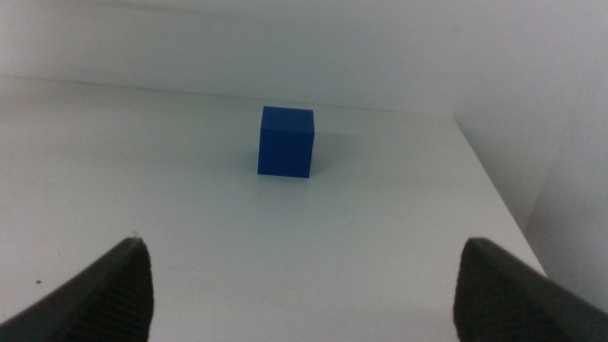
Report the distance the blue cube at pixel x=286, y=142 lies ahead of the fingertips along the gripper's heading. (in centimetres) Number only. 33.9
